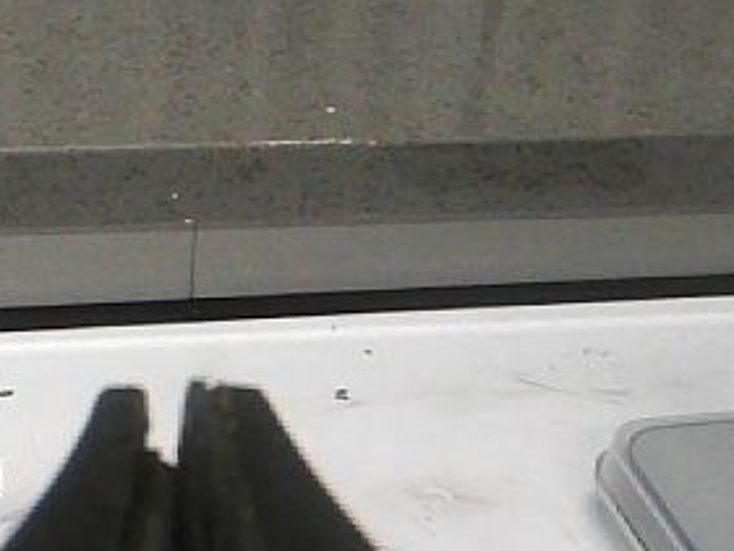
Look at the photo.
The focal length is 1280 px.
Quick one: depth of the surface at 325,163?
It's 56.8 centimeters away.

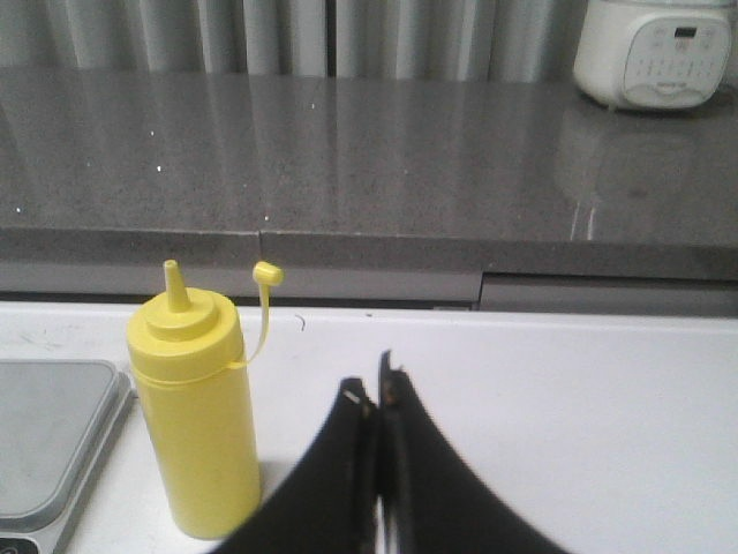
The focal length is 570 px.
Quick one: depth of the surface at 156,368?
It's 29.6 centimeters away.

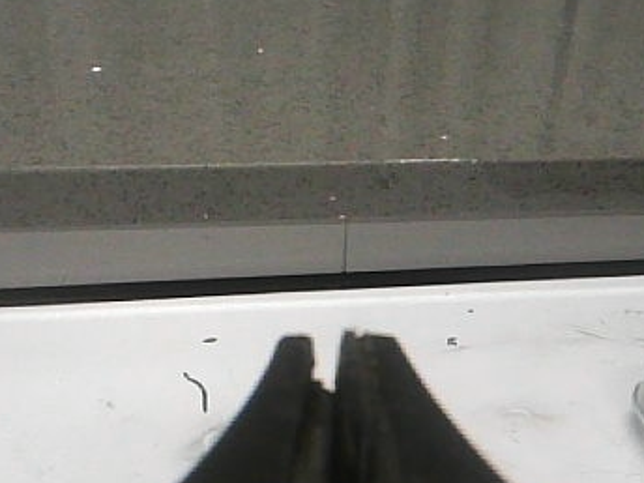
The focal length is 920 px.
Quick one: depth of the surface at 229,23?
It's 76.6 centimeters away.

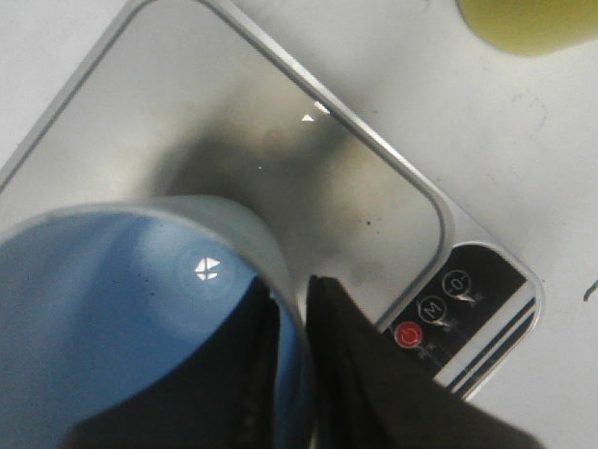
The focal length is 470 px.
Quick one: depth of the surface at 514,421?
It's 21.9 centimeters away.

